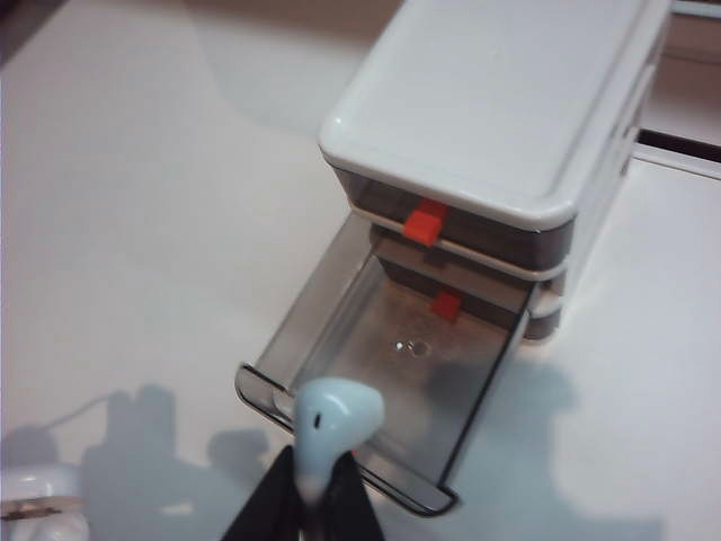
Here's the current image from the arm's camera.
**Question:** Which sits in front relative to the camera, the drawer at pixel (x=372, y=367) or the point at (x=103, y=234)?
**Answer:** the drawer at pixel (x=372, y=367)

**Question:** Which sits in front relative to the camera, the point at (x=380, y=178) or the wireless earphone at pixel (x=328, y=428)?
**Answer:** the wireless earphone at pixel (x=328, y=428)

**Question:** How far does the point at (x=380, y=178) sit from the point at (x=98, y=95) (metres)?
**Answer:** 0.504 m

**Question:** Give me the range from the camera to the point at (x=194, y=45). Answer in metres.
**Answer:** 0.599 m

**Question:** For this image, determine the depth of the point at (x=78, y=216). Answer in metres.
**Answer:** 0.515 m

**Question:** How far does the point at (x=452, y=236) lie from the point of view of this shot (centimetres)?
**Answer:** 27.0 cm

